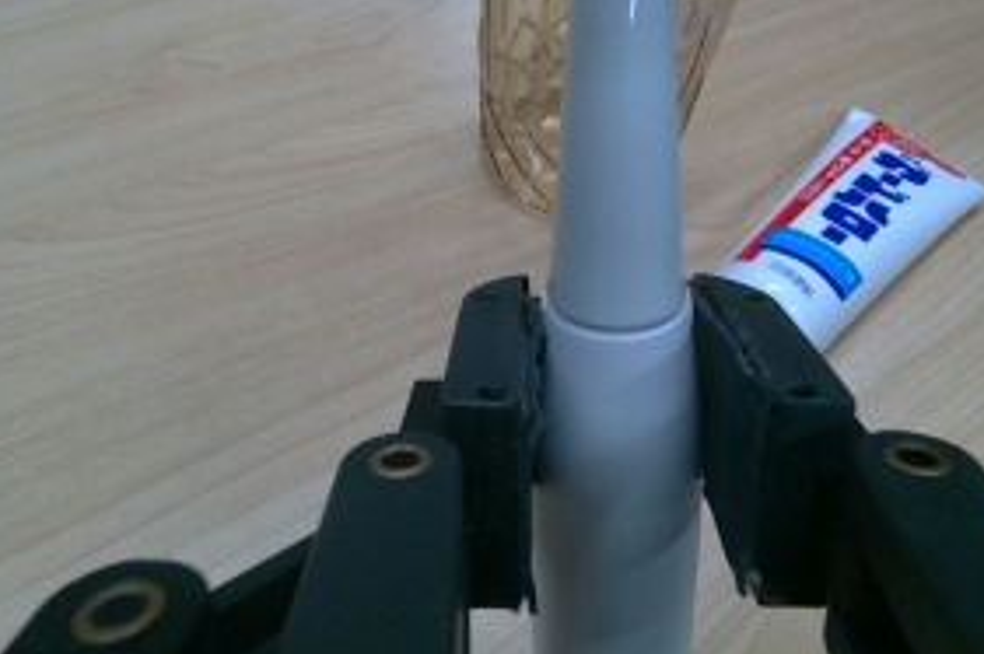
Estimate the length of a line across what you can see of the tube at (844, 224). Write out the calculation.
Real size ≈ 4.3 cm
Edge pixels: (798, 185), (900, 270)
Apparent size = √((900 − 798)² + (270 − 185)²) = 133 px
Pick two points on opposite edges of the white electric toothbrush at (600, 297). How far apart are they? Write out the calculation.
Real size ≈ 1.7 cm
Edge pixels: (548, 297), (684, 297)
Apparent size = 684 − 548 = 136 px
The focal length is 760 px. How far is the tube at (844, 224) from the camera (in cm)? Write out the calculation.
Depth = focal length × real size ÷ apparent size = 760 × 4.3 ÷ 133 = 24.6 cm
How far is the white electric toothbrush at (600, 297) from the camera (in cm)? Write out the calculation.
Depth = focal length × real size ÷ apparent size = 760 × 1.7 ÷ 136 = 9.5 cm
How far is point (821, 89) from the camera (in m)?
0.324
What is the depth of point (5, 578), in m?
0.198
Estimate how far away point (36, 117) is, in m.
0.278
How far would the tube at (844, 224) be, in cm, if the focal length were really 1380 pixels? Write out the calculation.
Depth = focal length × real size ÷ apparent size = 1380 × 4.3 ÷ 133 = 44.6 cm
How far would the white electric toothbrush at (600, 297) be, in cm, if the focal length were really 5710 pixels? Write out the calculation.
Depth = focal length × real size ÷ apparent size = 5710 × 1.7 ÷ 136 = 71.4 cm
